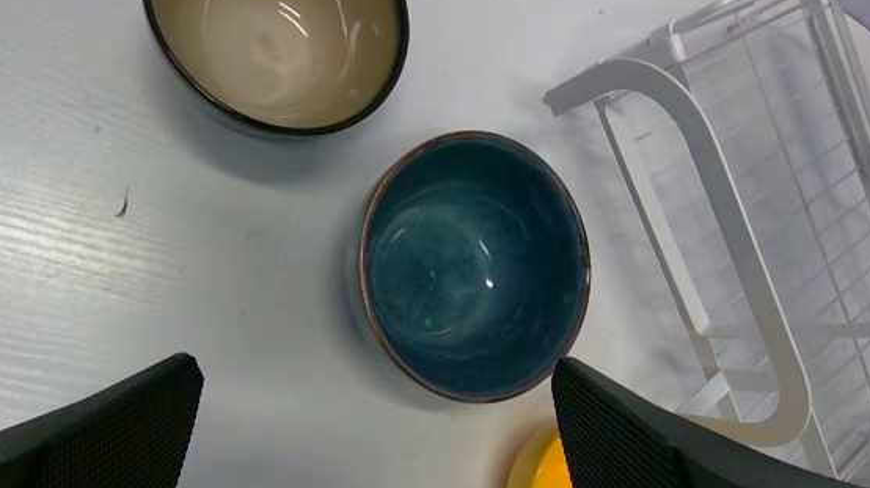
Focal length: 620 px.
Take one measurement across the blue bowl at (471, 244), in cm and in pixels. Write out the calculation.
Actual size ≈ 13.8 cm
Opposite edges: (474, 132), (474, 400)
Size in the image = 400 - 132 = 268 px
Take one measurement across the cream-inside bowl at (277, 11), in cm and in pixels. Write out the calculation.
Actual size ≈ 12.0 cm
Opposite edges: (151, 24), (407, 24)
Size in the image = 407 - 151 = 256 px
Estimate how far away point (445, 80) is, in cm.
38.8
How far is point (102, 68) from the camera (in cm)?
30.2
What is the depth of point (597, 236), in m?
0.436
